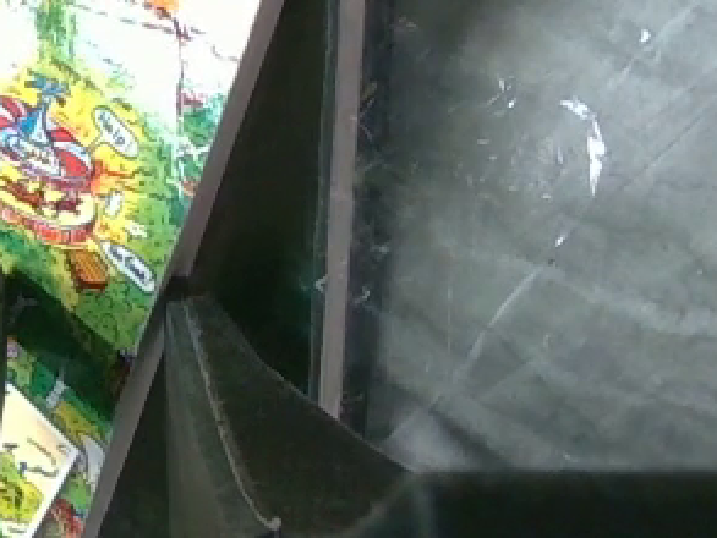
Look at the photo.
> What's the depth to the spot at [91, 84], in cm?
12.6 cm from the camera.
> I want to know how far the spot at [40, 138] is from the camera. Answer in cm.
Around 13.1 cm.
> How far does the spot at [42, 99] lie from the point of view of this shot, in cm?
Close to 12.9 cm.
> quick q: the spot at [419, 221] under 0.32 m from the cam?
Yes.
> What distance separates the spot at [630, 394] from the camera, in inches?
Maybe 5.3 in.
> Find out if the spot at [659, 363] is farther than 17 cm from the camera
No.
